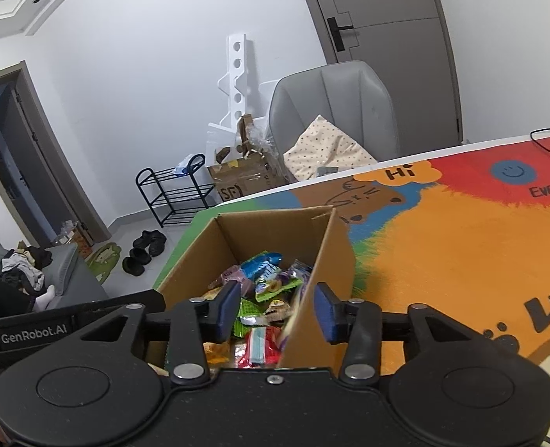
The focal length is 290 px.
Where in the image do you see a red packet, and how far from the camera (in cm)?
(259,350), 20.4 cm

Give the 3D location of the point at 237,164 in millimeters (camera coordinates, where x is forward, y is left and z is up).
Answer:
(1783, 233, 367)

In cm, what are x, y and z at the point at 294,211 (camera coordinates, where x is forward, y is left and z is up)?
(30.3, -2.0, 1.2)

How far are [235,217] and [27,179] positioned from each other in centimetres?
329.5

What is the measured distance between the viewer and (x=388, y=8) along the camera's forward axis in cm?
134.6

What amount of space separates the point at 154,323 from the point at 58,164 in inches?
114.55

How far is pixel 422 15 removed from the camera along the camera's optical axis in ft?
4.34

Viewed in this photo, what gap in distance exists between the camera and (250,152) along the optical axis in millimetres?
1767

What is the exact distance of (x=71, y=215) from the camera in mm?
2398

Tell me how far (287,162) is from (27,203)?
330.1cm

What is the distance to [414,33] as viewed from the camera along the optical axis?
55.58 inches

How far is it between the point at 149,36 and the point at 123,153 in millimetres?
1018

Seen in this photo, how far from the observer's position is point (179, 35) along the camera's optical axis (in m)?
1.61

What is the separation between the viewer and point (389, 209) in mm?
415

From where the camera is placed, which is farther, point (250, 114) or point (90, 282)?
point (250, 114)

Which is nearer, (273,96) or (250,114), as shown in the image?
(273,96)

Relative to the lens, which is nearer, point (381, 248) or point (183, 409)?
point (183, 409)

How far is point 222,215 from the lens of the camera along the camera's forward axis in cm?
34.4
